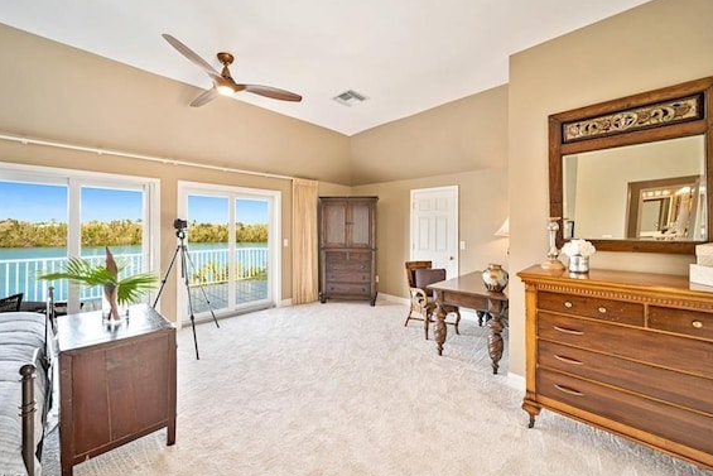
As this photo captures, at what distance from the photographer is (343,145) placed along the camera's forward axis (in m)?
5.52

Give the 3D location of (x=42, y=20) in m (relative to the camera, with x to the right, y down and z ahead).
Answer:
(-2.58, -1.78, 2.22)

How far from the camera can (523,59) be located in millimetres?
2628

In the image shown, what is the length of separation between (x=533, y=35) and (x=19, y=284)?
17.5 ft

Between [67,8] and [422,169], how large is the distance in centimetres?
459

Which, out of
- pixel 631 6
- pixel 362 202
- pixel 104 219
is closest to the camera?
pixel 631 6

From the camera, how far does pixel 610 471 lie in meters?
1.85

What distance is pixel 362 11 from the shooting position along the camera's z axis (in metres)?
2.15

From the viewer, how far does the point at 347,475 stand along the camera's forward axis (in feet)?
5.71

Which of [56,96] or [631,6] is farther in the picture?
[56,96]

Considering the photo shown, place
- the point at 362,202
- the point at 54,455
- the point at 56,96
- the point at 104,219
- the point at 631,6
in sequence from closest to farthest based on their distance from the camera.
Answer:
the point at 54,455 → the point at 631,6 → the point at 56,96 → the point at 104,219 → the point at 362,202

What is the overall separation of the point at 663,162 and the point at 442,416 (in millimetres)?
2317

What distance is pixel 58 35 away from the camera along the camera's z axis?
241cm

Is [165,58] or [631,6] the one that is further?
[165,58]

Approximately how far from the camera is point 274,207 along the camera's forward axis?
5.15 meters

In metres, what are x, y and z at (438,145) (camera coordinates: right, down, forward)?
(1.23, -1.43, 4.62)

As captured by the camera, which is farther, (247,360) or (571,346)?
(247,360)

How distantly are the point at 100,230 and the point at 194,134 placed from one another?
160 cm

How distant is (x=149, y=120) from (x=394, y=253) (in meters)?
4.35

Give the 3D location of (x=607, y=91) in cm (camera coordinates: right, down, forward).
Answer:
(181, -107, 225)

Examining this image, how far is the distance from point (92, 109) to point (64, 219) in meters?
1.25

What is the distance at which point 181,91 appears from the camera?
3289 millimetres

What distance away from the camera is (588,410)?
6.50 feet
